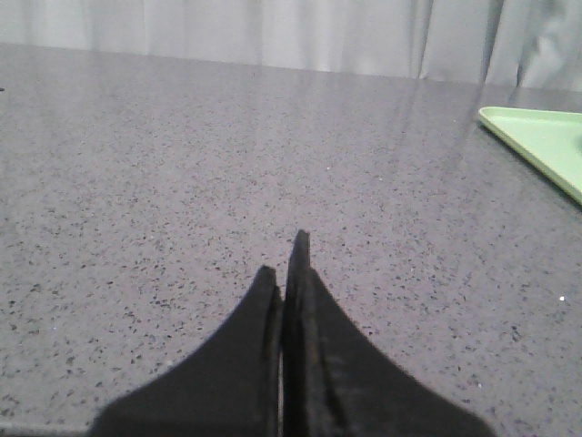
foreground pick, the spot at (108, 268) vs the spot at (319, 59)	spot at (108, 268)
foreground pick, the spot at (548, 68) vs the spot at (373, 266)	spot at (373, 266)
foreground pick, the spot at (142, 320) vs the spot at (7, 219)	spot at (142, 320)
sensor-to-spot at (163, 246) distance (mm)	257
point-to-point distance the spot at (163, 246)–the spot at (108, 268) (mm)	32
real distance the spot at (7, 219) to the spot at (319, 59) (mm)	559
